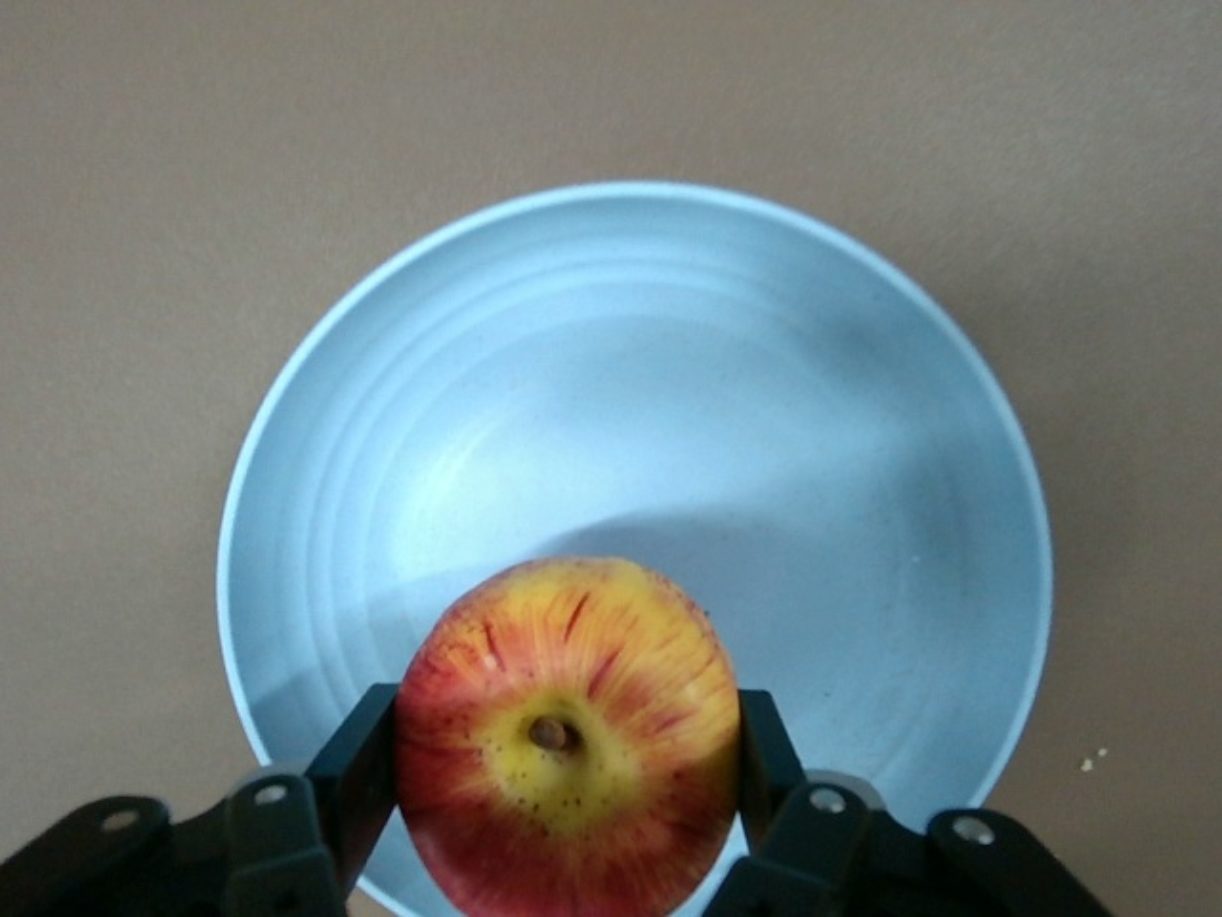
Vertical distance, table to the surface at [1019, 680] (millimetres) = 26
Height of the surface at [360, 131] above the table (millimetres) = 0
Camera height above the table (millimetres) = 196
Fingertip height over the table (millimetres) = 43
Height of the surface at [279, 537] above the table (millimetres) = 17
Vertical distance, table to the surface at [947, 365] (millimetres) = 21
